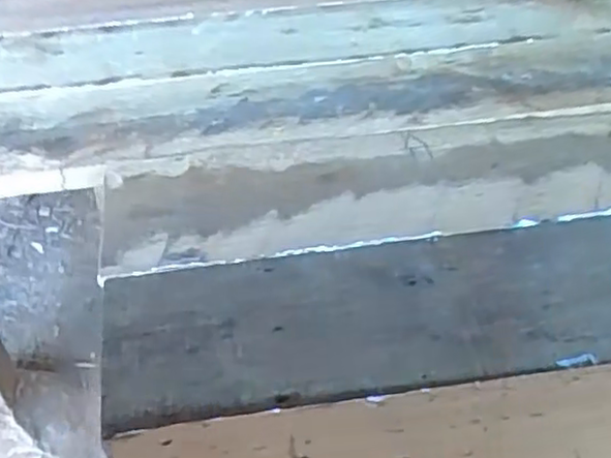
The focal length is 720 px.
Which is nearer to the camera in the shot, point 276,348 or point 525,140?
point 276,348

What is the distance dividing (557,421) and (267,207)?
0.339 metres

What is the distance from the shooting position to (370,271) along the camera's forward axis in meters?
0.644

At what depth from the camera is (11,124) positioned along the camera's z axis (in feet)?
2.823

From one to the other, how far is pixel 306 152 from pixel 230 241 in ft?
0.545

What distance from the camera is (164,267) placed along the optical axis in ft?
2.117

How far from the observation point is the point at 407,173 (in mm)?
758

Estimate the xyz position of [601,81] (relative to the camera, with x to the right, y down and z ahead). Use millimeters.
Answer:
(368, -182, 927)

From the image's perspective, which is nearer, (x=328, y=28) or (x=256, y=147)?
(x=256, y=147)

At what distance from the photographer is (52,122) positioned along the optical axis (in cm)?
86.2

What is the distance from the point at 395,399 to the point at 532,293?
0.169 metres

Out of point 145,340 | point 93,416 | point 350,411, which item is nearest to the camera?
point 350,411

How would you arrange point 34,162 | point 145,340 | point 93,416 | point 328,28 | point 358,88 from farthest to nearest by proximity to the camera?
1. point 93,416
2. point 328,28
3. point 358,88
4. point 34,162
5. point 145,340

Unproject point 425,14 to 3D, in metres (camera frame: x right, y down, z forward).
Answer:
(0.179, -0.318, 1.117)

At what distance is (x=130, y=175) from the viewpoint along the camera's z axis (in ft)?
2.538

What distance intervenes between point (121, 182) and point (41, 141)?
0.154 metres

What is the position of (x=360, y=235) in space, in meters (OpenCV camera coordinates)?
(0.052, 0.007, 0.687)

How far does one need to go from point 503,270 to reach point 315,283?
168 millimetres

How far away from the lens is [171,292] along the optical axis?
0.621 m

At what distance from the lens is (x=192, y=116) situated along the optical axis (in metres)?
0.866

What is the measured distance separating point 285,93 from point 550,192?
344 mm

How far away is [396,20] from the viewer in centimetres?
110.8

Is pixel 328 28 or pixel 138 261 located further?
pixel 328 28
